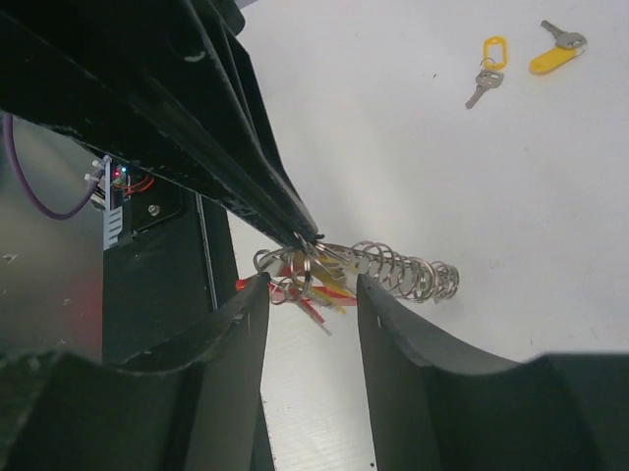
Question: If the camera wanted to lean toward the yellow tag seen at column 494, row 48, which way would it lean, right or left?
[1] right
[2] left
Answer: 1

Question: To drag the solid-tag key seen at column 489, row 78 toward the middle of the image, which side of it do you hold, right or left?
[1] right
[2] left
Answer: 2

